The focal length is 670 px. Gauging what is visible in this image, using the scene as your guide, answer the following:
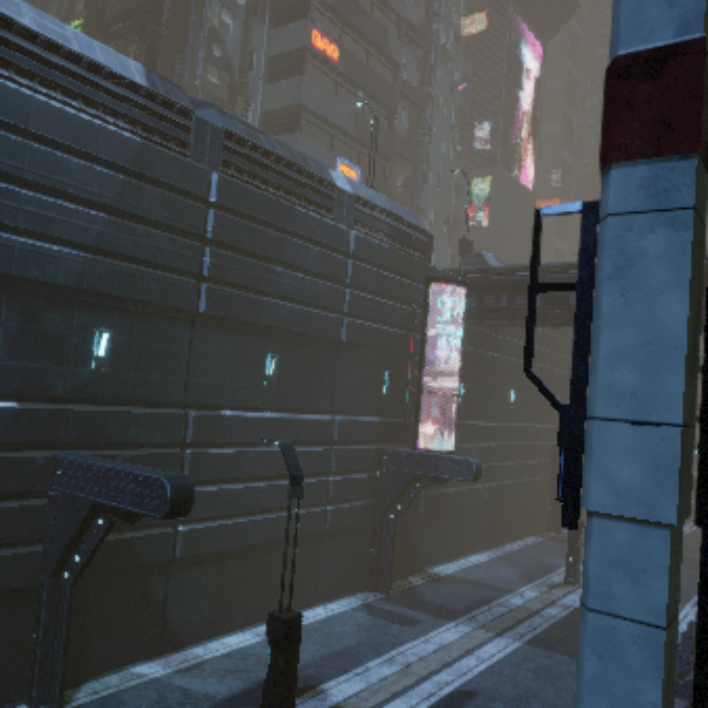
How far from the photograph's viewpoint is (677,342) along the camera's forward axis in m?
6.22

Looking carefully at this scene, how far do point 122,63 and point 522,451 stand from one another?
2613 cm

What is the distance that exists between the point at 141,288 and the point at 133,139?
326cm

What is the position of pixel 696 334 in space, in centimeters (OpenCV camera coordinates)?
(332, -20, 660)

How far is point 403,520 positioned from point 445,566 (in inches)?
152

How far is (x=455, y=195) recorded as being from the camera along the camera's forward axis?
57941 millimetres

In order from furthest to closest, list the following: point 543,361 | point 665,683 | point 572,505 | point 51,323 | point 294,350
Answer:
point 543,361 > point 294,350 > point 51,323 > point 572,505 > point 665,683

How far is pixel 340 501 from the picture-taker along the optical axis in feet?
70.9

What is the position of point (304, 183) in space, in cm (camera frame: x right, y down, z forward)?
(-151, -518, 2030)

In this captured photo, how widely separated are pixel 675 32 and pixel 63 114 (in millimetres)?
11353

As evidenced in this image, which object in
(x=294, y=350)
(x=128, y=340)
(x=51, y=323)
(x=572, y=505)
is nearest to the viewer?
(x=572, y=505)

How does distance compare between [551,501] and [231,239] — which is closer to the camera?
[231,239]

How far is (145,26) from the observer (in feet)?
97.7

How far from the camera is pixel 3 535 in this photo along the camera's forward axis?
1258 centimetres

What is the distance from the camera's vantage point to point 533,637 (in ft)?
64.9

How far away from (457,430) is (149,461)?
15698mm

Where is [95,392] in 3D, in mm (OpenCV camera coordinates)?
(-5598, 832, 14342)

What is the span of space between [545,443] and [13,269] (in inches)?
1201

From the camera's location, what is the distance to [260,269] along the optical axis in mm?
18125

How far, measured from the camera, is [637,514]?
6.27m

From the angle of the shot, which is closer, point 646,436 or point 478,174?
point 646,436

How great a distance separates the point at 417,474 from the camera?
879 inches

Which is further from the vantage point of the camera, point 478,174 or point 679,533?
point 478,174
